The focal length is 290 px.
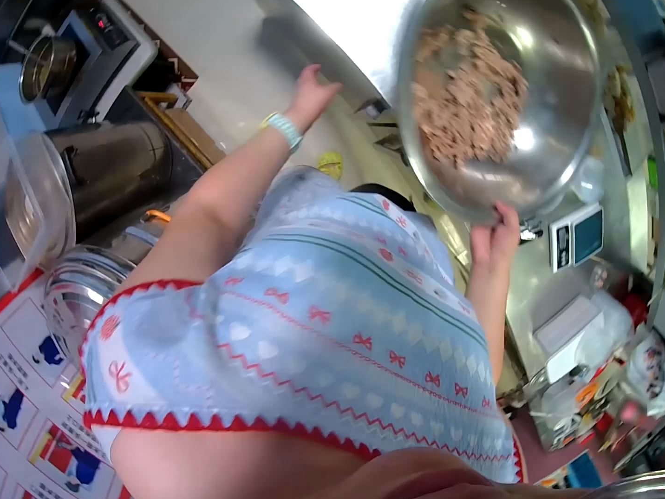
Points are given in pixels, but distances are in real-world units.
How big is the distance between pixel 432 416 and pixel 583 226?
71.0 centimetres

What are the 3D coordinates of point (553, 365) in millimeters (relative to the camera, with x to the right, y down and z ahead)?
(683, 348, 627)

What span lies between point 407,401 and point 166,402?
16.5 centimetres

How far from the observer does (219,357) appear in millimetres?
153

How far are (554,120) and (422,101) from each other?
0.23m

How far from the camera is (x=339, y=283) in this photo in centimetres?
22.7

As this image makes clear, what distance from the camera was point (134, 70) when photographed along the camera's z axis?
2.333 feet

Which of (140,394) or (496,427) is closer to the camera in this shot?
(140,394)

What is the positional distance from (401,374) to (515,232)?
0.933 ft

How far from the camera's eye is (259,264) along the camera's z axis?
0.761 feet

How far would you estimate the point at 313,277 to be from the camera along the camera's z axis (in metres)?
0.22

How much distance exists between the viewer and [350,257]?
0.25 metres

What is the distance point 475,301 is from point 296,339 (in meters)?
0.31

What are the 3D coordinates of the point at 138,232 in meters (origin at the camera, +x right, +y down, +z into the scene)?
(-0.356, -0.035, 0.437)

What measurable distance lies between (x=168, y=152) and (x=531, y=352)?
1411 mm

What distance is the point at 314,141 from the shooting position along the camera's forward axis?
1.31 metres

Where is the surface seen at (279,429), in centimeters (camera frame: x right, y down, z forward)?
(-3.0, 10.0, 13.5)

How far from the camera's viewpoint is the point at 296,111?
0.41 m

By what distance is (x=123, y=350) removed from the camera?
0.413ft
